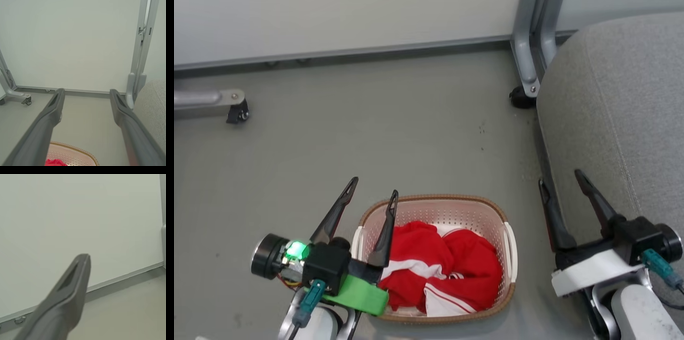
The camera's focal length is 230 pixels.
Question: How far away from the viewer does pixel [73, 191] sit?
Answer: Approx. 692 millimetres.

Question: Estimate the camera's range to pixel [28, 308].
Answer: Approx. 822 millimetres.

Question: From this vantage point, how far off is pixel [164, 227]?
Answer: Approx. 799 millimetres.

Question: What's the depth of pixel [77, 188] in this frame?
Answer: Approx. 691 millimetres.

